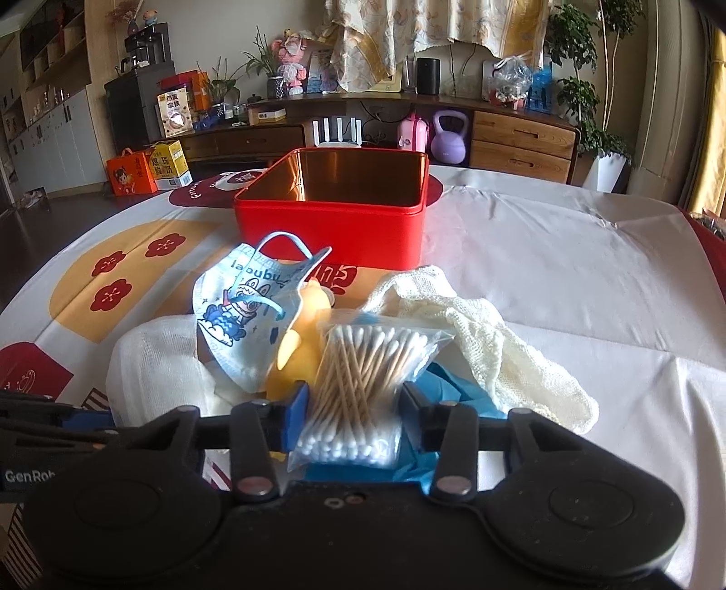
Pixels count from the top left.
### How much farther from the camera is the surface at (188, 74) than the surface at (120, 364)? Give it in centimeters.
150.3 cm

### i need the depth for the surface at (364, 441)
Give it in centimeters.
13.8 cm

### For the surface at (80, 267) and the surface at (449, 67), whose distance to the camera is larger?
the surface at (449, 67)

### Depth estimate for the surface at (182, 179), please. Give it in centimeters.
184.8 cm

